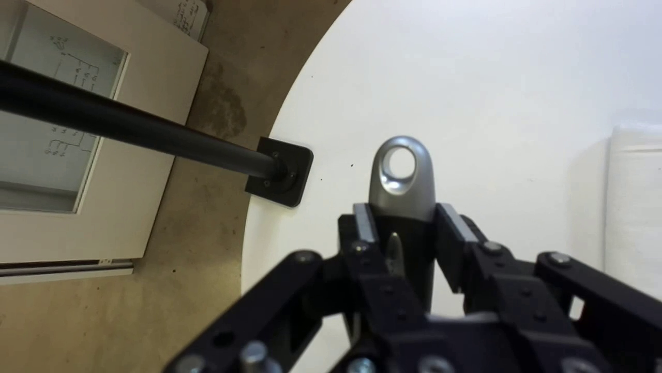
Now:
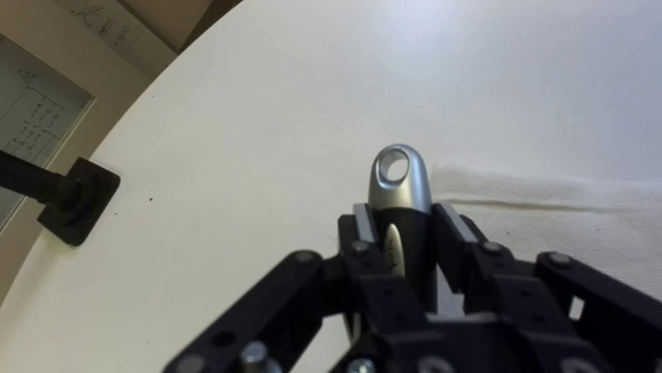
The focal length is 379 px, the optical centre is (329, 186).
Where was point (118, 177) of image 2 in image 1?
[309, 150]
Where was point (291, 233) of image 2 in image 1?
[494, 180]
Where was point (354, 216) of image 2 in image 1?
on the gripper
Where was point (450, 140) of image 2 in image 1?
[615, 100]
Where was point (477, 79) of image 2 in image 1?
[630, 49]
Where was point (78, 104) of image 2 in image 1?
[110, 62]
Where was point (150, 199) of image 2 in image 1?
[351, 165]
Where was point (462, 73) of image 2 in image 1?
[617, 45]
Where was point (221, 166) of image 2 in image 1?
[411, 134]
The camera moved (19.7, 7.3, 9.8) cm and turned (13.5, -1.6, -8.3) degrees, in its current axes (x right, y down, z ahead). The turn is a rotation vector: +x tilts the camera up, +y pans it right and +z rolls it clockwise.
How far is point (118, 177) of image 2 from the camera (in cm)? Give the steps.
In image 1: (309, 150)
Lens distortion: small
Corrected for the turn = (309, 150) rotated by (-13.5, 1.6, 8.3) degrees = (318, 238)
Shift in x = 318 - 118 = 200 px
Pixels from centre = 318 - 329 = -11 px
Depth = (focal length * move right - pixels from centre * move ahead) / shift = (379 * 19.7 - (-11) * 9.8) / 200 = (7466.3 - (-107.8)) / 200 = 7574.1 / 200 = 37.9 cm
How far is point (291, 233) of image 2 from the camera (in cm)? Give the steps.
In image 1: (494, 180)
Lens distortion: small
Corrected for the turn = (494, 180) rotated by (-13.5, 1.6, 8.3) degrees = (505, 297)
Shift in x = 505 - 291 = 214 px
Pixels from centre = 505 - 329 = 176 px
Depth = (focal length * move right - pixels from centre * move ahead) / shift = (379 * 19.7 - 176 * 9.8) / 214 = (7466.3 - 1724.8) / 214 = 5741.5 / 214 = 26.8 cm
